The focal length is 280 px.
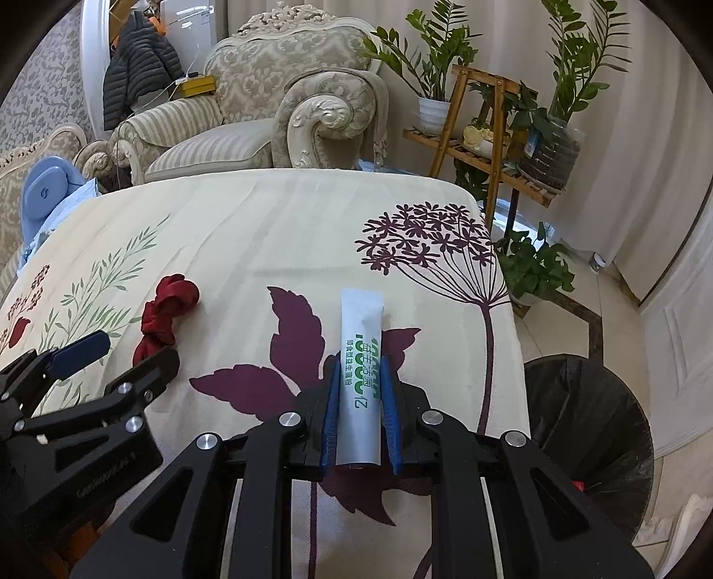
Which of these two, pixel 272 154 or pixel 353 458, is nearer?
pixel 353 458

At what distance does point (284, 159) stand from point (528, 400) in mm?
927

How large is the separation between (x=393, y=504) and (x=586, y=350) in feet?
3.903

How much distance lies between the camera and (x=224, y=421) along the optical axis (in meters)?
0.118

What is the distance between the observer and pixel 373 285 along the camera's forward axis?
0.175 m

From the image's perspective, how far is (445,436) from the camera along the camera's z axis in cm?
6.7

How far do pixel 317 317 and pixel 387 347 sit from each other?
0.046 meters

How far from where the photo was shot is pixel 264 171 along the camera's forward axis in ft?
0.963

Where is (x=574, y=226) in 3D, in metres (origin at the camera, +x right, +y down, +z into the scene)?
(1.149, -0.392, 1.093)

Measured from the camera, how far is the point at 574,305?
3.219ft

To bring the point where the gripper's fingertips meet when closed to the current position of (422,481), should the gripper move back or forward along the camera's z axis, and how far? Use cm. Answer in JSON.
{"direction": "back", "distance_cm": 3.0}

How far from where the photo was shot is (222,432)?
0.374 feet

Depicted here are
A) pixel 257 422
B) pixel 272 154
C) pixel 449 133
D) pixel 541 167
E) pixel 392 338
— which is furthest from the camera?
pixel 272 154

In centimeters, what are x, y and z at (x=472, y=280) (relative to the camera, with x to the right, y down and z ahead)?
(7.9, -1.3, 18.0)

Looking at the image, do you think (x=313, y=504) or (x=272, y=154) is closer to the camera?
(x=313, y=504)

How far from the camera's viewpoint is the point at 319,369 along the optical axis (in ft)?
0.457

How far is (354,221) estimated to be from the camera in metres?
0.225

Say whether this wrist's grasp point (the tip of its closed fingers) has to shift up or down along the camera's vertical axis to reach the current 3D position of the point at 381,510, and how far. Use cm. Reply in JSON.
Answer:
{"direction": "down", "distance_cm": 5.4}

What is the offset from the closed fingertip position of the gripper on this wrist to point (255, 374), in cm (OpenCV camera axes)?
(-5.7, 0.4, 0.8)

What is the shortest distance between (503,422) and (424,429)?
0.247ft

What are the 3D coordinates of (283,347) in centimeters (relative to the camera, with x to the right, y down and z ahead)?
(-4.3, 2.7, 14.8)

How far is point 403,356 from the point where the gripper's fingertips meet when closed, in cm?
2.6

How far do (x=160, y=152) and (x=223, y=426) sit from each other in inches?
55.04

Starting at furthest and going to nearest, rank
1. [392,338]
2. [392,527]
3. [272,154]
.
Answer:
1. [272,154]
2. [392,338]
3. [392,527]

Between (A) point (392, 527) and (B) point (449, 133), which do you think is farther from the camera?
(B) point (449, 133)

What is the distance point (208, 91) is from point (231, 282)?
168.4 cm

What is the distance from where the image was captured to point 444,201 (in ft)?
0.816
